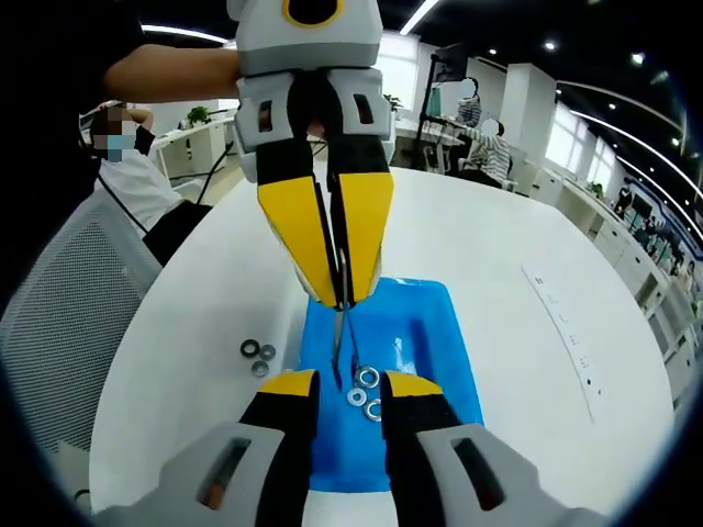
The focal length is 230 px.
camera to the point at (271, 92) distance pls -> It's about 3.4 in away.
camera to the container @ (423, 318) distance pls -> It's about 8.8 in away.
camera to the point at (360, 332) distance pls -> It's about 8.6 in away.
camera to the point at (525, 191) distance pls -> It's about 112.0 in away.
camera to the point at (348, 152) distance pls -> It's about 3.3 in away.
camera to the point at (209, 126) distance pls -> It's about 88.0 in away.
